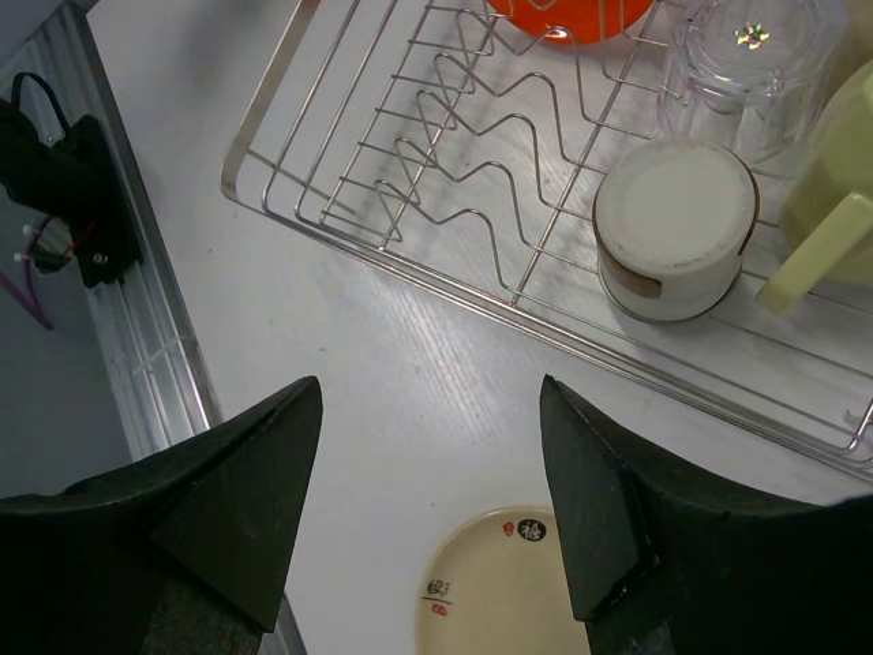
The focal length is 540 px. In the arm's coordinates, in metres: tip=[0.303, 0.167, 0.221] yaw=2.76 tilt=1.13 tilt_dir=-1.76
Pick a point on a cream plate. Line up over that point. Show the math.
Cream plate: at (493, 594)
Where the gripper would land: (565, 421)
Offset right in the image ≈ -0.049 m
Offset up in the image ≈ -0.107 m
Image right, in the arm's axes = (cos(yaw), sin(yaw)) = (cos(2.76), sin(2.76)) = (-0.928, 0.372)
Image up, in the arm's axes = (-sin(yaw), cos(yaw)) = (-0.372, -0.928)
Move = offset right × image right + offset up × image up = -0.049 × (-0.928, 0.372) + (-0.107) × (-0.372, -0.928) = (0.085, 0.081) m
New position = tip + move = (0.303, 0.167) + (0.085, 0.081) = (0.388, 0.248) m
Distance to move = √(0.085² + 0.081²) = 0.117 m
Lined up already (within 0.02 m)? 0.117 ≥ 0.02, so no
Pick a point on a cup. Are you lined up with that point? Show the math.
Cup: at (677, 208)
Where the gripper would land: (565, 421)
Offset right in the image ≈ 0.072 m
Offset up in the image ≈ 0.085 m
Image right, in the arm's axes = (cos(yaw), sin(yaw)) = (cos(2.76), sin(2.76)) = (-0.928, 0.372)
Image up, in the arm's axes = (-sin(yaw), cos(yaw)) = (-0.372, -0.928)
Move = offset right × image right + offset up × image up = 0.072 × (-0.928, 0.372) + 0.085 × (-0.372, -0.928) = (-0.098, -0.052) m
New position = tip + move = (0.303, 0.167) + (-0.098, -0.052) = (0.205, 0.115) m
Distance to move = √((-0.098)² + (-0.052)²) = 0.111 m
Lined up (within 0.02 m)? 0.111 ≥ 0.02, so no
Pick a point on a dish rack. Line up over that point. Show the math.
Dish rack: at (459, 184)
Where the gripper would land: (565, 421)
Offset right in the image ≈ -0.071 m
Offset up in the image ≈ 0.173 m
Image right, in the arm's axes = (cos(yaw), sin(yaw)) = (cos(2.76), sin(2.76)) = (-0.928, 0.372)
Image up, in the arm's axes = (-sin(yaw), cos(yaw)) = (-0.372, -0.928)
Move = offset right × image right + offset up × image up = -0.071 × (-0.928, 0.372) + 0.173 × (-0.372, -0.928) = (0.002, -0.187) m
New position = tip + move = (0.303, 0.167) + (0.002, -0.187) = (0.305, -0.020) m
Distance to move = √(0.002² + (-0.187)²) = 0.187 m
Lined up already (within 0.02 m)? 0.187 ≥ 0.02, so no
